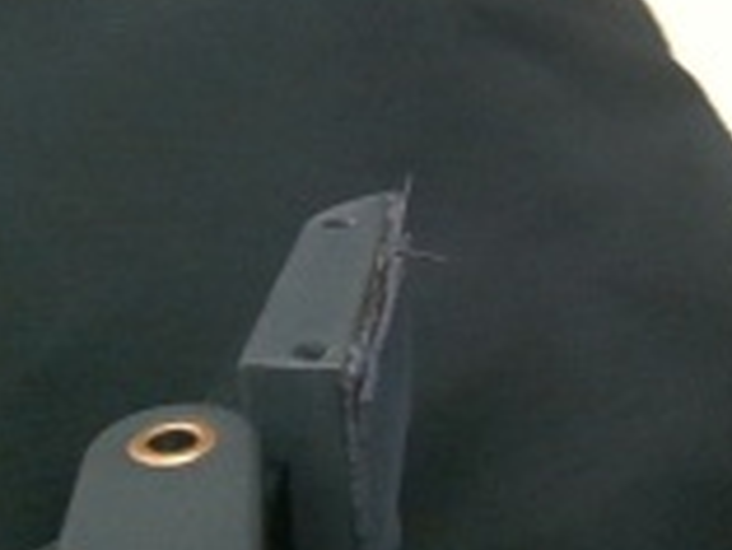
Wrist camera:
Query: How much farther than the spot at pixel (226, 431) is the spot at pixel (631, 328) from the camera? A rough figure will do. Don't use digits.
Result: Three inches.
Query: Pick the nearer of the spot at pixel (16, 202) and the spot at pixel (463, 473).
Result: The spot at pixel (463, 473).
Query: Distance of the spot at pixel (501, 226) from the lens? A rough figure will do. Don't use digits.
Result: Six inches.
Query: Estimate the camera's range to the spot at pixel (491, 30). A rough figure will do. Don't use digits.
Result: Seven inches.
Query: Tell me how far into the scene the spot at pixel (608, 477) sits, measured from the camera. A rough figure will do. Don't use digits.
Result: Five inches.
